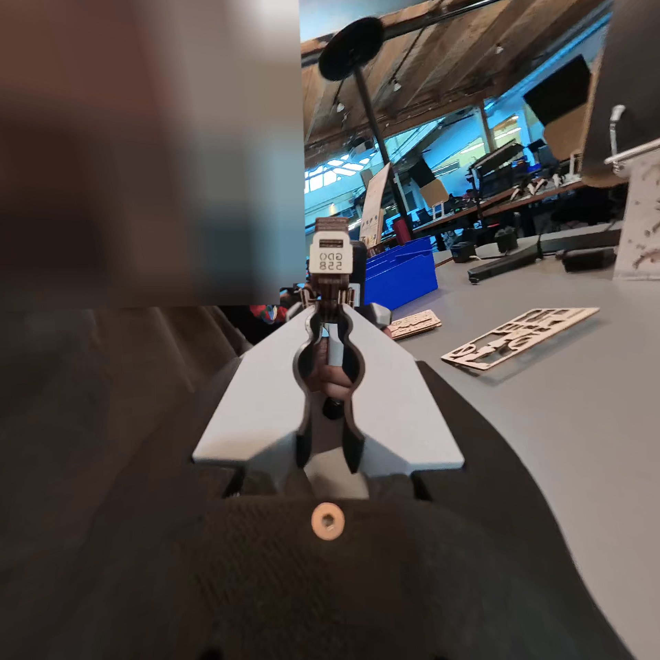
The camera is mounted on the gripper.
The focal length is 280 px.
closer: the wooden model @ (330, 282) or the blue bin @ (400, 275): the wooden model
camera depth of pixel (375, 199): 146.3cm
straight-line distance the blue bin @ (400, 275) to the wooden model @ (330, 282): 60.3cm
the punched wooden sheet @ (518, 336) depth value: 35.2cm
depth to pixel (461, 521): 5.0cm
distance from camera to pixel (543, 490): 18.5cm
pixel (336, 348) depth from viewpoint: 28.2cm
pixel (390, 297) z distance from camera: 70.8cm
